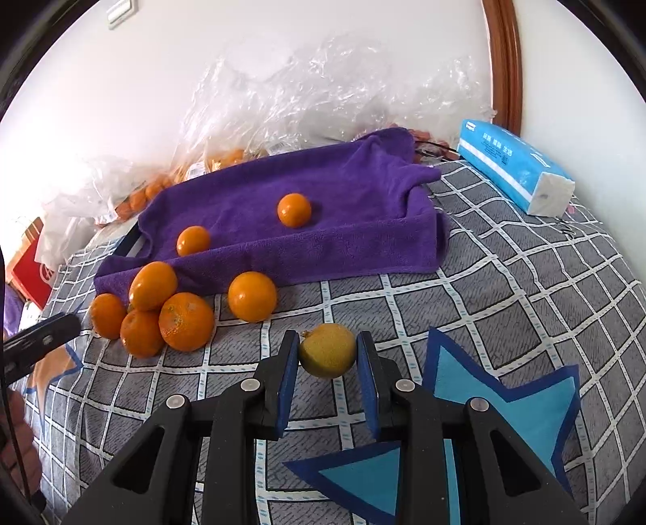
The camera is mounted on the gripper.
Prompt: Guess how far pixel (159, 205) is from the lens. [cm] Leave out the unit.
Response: 29.4

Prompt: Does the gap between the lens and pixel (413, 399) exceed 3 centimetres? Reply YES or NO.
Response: YES

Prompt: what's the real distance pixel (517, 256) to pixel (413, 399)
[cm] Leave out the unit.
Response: 15.9

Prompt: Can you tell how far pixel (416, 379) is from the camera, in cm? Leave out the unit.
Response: 11.8

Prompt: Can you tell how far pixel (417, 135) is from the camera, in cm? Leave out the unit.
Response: 32.6

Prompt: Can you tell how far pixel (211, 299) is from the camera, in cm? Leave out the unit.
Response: 18.2

